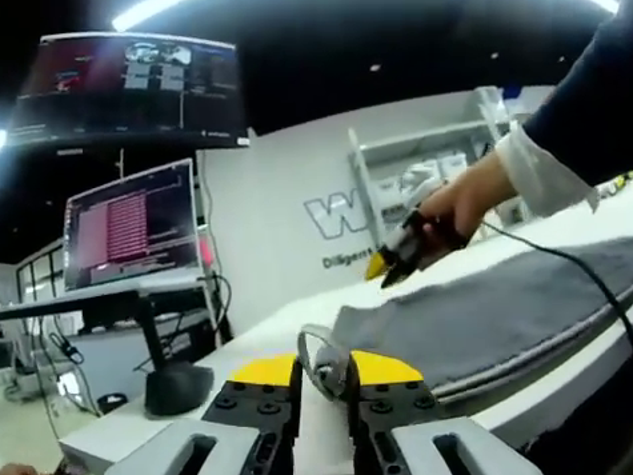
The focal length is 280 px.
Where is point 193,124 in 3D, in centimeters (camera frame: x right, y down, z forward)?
(-27.5, -24.9, 55.5)

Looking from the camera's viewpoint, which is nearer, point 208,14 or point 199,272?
point 199,272

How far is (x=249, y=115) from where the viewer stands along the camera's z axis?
287.2 cm

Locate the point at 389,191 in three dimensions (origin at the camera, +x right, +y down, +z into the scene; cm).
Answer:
(67.5, -42.3, 253.1)

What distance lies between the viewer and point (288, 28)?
189.3 cm

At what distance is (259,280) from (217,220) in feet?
2.50

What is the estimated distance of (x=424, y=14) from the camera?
1852 mm

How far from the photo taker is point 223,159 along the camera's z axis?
9.667 ft

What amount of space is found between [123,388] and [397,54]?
3.90 m

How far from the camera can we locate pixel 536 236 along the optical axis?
64.9 cm

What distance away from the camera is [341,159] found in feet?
10.19

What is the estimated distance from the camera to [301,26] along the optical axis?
1.89 metres

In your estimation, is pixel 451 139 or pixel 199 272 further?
pixel 451 139

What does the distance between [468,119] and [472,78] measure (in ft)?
1.93

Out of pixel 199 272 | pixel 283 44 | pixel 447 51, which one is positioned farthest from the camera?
pixel 447 51

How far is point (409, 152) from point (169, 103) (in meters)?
2.75

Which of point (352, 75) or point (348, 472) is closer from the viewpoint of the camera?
point (348, 472)

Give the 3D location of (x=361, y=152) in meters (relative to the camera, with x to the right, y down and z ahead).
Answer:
(0.401, -0.751, 2.418)

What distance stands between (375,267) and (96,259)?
1.739ft

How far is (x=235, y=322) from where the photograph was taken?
267.1cm

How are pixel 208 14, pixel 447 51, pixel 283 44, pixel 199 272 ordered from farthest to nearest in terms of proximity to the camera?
pixel 447 51, pixel 283 44, pixel 208 14, pixel 199 272

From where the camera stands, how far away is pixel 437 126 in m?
3.08

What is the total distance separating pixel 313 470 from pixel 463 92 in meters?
4.17
